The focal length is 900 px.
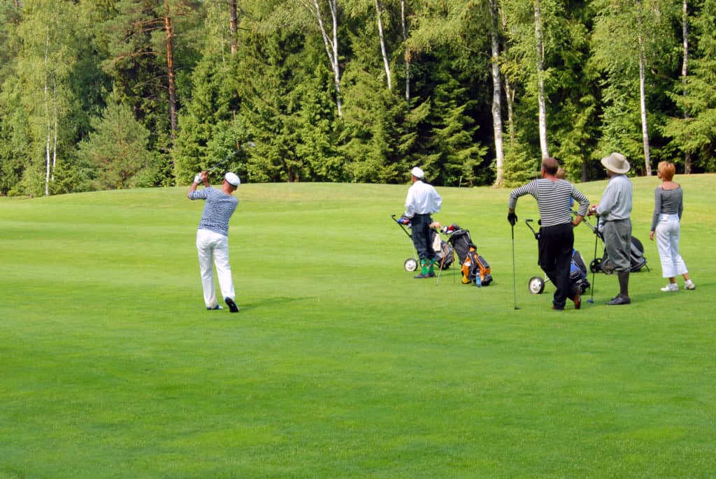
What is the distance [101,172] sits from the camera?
7519 cm

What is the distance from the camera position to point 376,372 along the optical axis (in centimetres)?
868

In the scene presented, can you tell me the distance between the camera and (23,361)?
30.8 feet

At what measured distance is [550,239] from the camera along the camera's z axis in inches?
492

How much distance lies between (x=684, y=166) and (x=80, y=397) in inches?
2034

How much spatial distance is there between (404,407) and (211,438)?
1.66 meters

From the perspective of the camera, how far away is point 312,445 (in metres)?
6.38

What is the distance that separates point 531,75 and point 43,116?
4743 cm

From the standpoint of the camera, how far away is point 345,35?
6781 cm

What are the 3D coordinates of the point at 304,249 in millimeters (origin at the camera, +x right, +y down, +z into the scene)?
(-1445, 274, 24266)

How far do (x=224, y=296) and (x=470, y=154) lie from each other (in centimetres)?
5034

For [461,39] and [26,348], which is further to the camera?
[461,39]

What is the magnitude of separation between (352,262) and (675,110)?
3983 centimetres

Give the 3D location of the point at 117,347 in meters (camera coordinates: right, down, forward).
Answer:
(-2.72, 1.22, 10.16)

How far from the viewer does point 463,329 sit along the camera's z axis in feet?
36.6

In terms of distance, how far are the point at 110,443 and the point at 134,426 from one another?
1.43ft

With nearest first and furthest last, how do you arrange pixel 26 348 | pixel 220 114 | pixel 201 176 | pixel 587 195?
1. pixel 26 348
2. pixel 201 176
3. pixel 587 195
4. pixel 220 114

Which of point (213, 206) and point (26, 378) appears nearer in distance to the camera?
point (26, 378)

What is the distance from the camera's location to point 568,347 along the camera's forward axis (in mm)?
9859

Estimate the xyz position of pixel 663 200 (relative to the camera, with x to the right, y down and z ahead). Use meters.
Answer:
(4.98, -0.63, 14.62)

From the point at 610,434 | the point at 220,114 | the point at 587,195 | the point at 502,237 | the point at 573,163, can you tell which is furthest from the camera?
the point at 220,114

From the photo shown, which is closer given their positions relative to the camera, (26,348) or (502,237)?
(26,348)

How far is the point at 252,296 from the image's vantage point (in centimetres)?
1498
